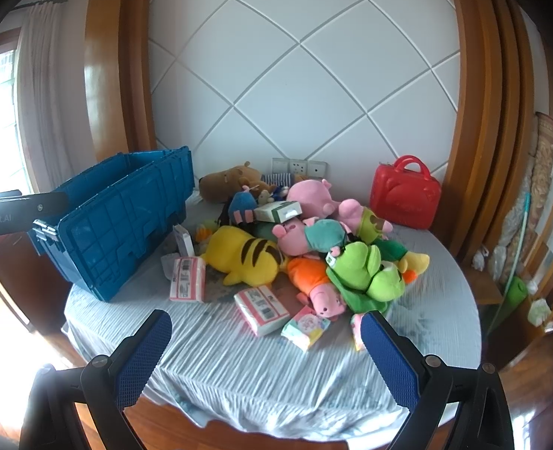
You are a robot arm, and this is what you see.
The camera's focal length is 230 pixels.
(1) Is the green frog plush at (365, 270) more in the foreground than the red case at (406, 195)? True or false?
Solution: True
(2) So how far is the green frog plush at (365, 270) from the empty blue crate at (118, 221)? A rough figure will do.
Solution: The distance is about 651 mm.
(3) checking depth order, the spot at (244, 48) or the yellow striped plush at (244, 256) nearer the camera?
Solution: The yellow striped plush at (244, 256) is nearer.
